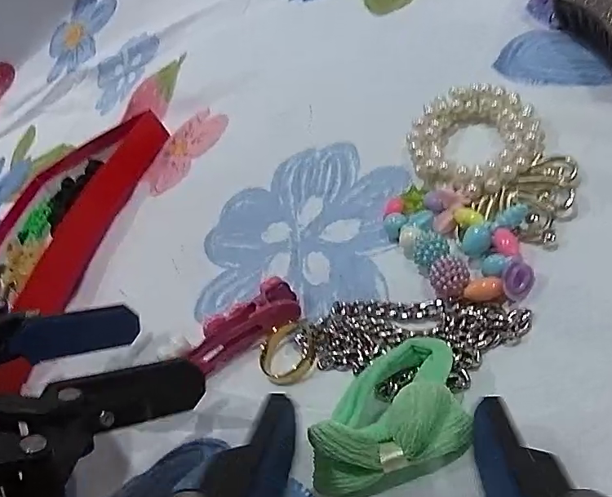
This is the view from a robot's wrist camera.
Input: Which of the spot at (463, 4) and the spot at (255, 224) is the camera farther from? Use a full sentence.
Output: Measured from the camera, the farther of the spot at (463, 4) and the spot at (255, 224) is the spot at (463, 4).
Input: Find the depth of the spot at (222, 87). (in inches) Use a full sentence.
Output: The distance between the lens and the spot at (222, 87) is 14.1 inches.
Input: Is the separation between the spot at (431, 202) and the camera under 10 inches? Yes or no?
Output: yes
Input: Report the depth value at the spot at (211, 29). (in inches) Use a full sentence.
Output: The scene depth at the spot at (211, 29) is 17.4 inches.
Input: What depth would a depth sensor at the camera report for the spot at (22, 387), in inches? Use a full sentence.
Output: The distance between the lens and the spot at (22, 387) is 9.8 inches.
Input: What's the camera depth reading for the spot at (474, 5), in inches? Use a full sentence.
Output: The spot at (474, 5) appears at a camera distance of 10.8 inches.
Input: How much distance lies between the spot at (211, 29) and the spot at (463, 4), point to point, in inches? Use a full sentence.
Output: The spot at (211, 29) and the spot at (463, 4) sit about 10.0 inches from each other.
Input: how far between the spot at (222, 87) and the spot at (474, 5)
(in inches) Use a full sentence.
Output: Between the spot at (222, 87) and the spot at (474, 5), the distance is 7.4 inches.
